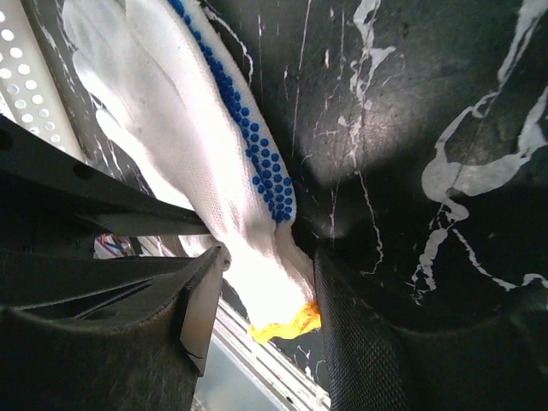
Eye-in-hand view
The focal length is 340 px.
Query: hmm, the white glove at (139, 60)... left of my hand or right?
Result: Left
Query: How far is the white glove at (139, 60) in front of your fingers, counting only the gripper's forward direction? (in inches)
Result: 3.0 in
